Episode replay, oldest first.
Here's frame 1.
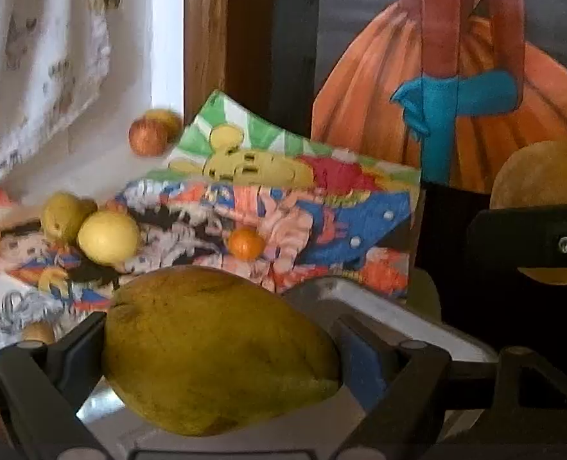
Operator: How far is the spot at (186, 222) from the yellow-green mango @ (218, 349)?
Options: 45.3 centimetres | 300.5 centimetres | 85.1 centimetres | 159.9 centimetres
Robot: 45.3 centimetres
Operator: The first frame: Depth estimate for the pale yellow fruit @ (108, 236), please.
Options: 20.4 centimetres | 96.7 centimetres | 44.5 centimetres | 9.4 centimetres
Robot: 44.5 centimetres
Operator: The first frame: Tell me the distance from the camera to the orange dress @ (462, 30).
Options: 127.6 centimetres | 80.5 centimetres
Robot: 80.5 centimetres
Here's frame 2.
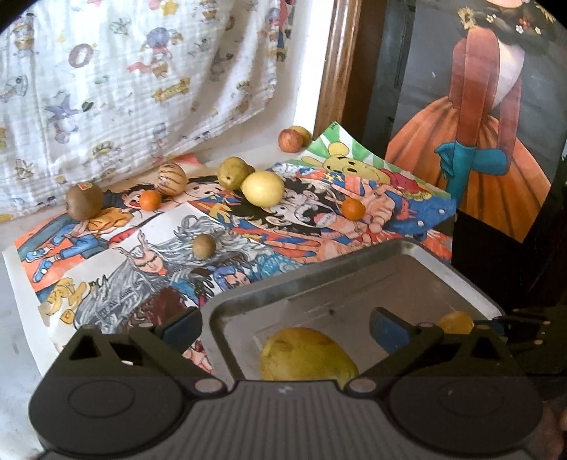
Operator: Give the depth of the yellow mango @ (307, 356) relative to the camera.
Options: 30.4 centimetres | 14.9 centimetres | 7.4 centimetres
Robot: 14.9 centimetres
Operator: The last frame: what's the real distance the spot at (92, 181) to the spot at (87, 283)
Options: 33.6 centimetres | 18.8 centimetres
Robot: 18.8 centimetres
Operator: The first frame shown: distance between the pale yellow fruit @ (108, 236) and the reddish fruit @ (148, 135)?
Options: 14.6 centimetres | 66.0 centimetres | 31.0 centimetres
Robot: 31.0 centimetres
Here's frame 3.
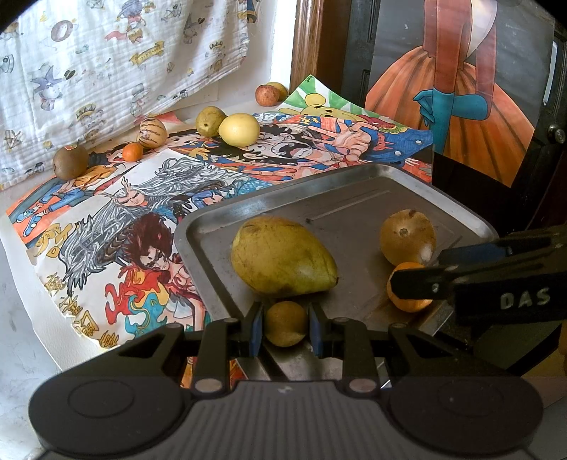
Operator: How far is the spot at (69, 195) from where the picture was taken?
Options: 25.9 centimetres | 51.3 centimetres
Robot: 25.9 centimetres
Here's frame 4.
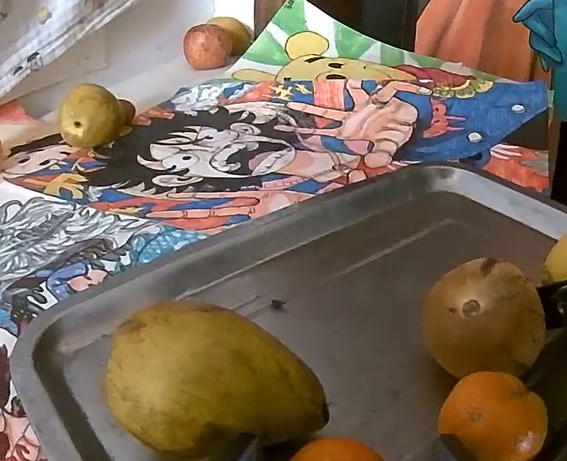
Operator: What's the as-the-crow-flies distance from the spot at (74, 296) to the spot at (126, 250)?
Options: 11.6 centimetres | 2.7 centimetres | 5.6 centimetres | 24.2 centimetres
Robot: 5.6 centimetres
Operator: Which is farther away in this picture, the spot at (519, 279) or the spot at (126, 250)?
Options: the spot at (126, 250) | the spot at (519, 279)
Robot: the spot at (126, 250)
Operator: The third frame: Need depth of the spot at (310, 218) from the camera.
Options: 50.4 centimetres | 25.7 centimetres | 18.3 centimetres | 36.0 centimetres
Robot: 25.7 centimetres
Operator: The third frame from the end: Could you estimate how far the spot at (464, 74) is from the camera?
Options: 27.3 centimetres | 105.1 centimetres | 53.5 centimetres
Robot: 53.5 centimetres
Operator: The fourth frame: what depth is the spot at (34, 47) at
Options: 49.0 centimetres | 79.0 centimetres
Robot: 49.0 centimetres
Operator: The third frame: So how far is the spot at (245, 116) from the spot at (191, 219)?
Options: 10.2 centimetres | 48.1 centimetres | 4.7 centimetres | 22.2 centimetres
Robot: 22.2 centimetres
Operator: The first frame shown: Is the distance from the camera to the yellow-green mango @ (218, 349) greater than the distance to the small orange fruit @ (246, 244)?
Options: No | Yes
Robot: No
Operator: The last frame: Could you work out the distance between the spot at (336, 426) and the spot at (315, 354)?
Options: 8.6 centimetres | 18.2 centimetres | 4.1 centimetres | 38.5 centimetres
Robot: 4.1 centimetres
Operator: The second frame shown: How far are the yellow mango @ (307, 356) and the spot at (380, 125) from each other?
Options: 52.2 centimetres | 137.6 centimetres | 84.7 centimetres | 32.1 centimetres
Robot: 84.7 centimetres
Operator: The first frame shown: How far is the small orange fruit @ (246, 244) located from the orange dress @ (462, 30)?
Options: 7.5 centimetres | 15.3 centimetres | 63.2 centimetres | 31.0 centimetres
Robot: 63.2 centimetres
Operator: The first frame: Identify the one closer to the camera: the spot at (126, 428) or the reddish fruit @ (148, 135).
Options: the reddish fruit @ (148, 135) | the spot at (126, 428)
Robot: the spot at (126, 428)
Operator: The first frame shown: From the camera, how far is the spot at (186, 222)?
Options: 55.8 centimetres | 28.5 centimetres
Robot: 55.8 centimetres
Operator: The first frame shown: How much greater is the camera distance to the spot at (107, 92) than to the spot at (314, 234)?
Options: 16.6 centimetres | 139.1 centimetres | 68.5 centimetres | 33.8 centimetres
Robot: 16.6 centimetres
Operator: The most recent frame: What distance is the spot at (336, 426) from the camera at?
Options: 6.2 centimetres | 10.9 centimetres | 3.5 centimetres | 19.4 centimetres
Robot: 19.4 centimetres
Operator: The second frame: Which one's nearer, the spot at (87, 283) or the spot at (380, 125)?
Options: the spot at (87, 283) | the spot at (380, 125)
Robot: the spot at (87, 283)
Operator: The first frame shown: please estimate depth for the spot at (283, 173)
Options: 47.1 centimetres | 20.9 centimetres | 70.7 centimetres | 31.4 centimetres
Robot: 70.7 centimetres
